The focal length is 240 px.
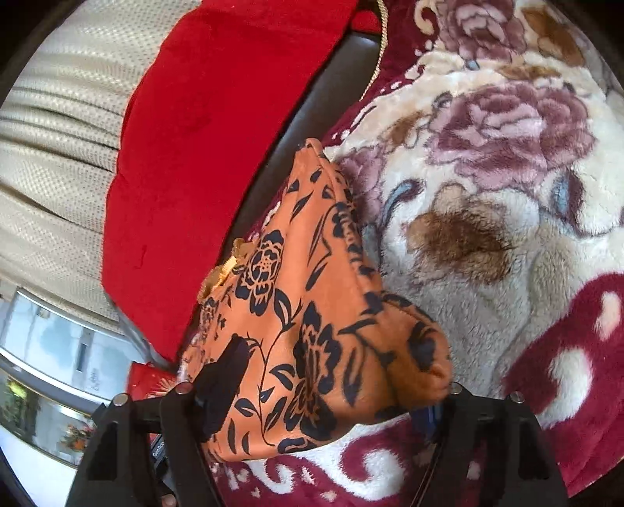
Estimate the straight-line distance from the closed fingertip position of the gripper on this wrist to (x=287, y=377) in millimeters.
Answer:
34

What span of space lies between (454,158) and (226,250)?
0.488 meters

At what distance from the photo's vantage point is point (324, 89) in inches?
12.96

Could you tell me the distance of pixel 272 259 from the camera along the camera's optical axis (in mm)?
197

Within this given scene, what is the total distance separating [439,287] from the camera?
0.116 meters

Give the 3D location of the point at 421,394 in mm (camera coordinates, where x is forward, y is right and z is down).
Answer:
(65, 34, 39)

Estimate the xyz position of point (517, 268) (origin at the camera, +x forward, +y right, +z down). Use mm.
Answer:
(83, 94, -3)

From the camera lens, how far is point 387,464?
0.099 m

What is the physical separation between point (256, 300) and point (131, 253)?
28.89 inches

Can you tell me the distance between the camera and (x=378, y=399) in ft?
0.239

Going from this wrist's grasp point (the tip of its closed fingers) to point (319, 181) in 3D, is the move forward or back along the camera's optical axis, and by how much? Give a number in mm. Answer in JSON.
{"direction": "forward", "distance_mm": 44}

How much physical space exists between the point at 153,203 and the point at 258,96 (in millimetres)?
406

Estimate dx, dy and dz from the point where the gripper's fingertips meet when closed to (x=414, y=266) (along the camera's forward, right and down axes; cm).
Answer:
(0.5, 5.7, -4.1)

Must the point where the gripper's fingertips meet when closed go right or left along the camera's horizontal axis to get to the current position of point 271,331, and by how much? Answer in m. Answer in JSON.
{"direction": "left", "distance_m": 0.032}

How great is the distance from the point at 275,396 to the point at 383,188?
0.171 metres

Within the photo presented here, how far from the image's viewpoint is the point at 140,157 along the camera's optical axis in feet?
1.541

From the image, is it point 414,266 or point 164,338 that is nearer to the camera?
point 414,266

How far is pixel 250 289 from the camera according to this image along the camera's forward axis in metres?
0.211

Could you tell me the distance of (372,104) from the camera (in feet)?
0.876

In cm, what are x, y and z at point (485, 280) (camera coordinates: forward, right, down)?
(9.5, 8.2, 0.3)

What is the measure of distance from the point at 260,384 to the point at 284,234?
118 mm

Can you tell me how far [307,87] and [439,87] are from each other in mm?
257

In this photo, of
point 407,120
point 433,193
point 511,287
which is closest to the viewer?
point 511,287

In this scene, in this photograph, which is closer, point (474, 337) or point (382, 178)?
point (474, 337)

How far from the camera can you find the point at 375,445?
0.359ft

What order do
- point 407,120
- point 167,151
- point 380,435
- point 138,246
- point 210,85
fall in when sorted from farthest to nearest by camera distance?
point 138,246, point 167,151, point 210,85, point 407,120, point 380,435

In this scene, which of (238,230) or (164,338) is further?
(164,338)
